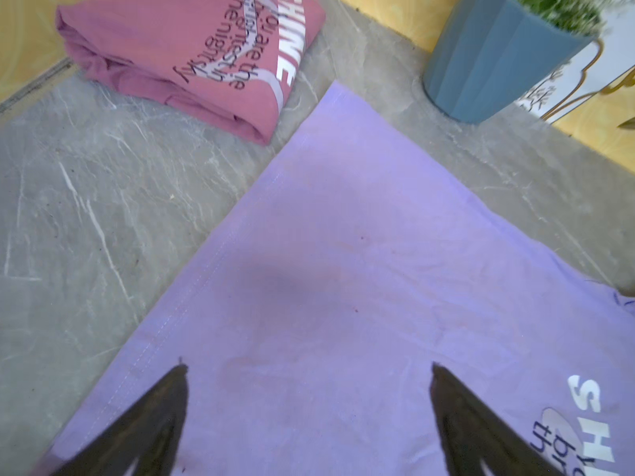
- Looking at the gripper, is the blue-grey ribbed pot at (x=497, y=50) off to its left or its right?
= right
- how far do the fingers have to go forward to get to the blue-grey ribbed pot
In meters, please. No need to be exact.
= 0.25
